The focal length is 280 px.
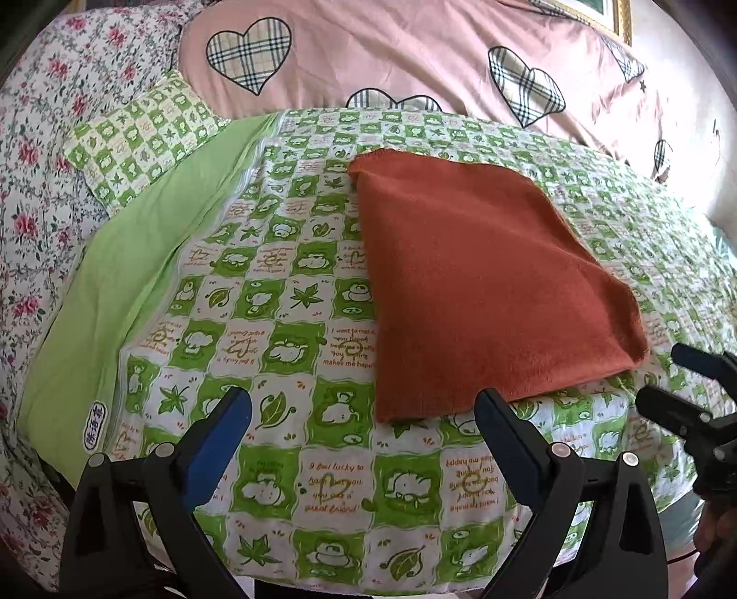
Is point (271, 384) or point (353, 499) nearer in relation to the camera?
point (353, 499)

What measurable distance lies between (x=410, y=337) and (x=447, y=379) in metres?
0.033

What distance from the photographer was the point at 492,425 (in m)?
0.092

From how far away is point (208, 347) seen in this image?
0.637 ft

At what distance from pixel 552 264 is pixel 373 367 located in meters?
0.173

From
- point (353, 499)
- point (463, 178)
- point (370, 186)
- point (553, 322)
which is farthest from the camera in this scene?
point (463, 178)

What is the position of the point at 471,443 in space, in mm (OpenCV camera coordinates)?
(66, 80, 149)

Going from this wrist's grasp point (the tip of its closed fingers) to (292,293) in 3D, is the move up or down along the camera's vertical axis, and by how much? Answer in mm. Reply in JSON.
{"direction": "up", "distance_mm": 49}

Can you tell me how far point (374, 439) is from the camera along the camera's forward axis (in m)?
0.153

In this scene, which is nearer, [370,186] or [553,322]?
[553,322]

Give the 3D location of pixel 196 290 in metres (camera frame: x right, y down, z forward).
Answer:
(-0.153, -0.017, 0.229)

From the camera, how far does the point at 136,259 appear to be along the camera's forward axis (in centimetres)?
26.3

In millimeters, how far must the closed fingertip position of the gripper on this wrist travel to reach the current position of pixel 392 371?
37

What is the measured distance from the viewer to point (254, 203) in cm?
33.0

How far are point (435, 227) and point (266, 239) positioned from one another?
0.170 metres

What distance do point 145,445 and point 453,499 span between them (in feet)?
0.663

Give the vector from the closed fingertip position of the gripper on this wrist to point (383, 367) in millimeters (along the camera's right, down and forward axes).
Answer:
(13, -1, 37)

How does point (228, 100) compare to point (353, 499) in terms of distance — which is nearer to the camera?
point (353, 499)

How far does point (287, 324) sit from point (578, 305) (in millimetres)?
232

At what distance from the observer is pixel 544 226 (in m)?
0.249

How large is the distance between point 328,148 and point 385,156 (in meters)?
0.137

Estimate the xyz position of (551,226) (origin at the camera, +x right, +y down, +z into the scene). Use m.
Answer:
(0.202, -0.090, 0.247)

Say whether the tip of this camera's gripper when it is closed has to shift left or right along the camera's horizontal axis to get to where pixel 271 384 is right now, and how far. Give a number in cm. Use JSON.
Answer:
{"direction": "left", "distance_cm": 6.0}

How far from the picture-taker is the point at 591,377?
0.518ft

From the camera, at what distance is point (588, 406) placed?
0.148m

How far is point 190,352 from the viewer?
190 millimetres

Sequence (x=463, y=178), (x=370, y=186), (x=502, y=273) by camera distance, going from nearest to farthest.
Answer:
1. (x=502, y=273)
2. (x=370, y=186)
3. (x=463, y=178)
